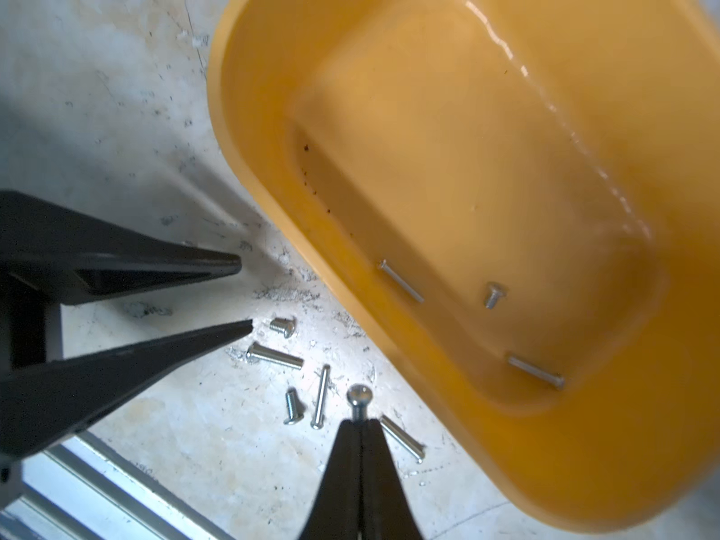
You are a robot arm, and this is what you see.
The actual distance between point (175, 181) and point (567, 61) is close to 22 cm.
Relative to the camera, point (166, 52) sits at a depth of 17 cm.
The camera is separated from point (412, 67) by 17 cm.
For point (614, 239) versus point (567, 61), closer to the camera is point (567, 61).
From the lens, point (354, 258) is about 17 cm away.
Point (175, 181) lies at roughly 17 cm from the camera.
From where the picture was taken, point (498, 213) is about 18 cm away.
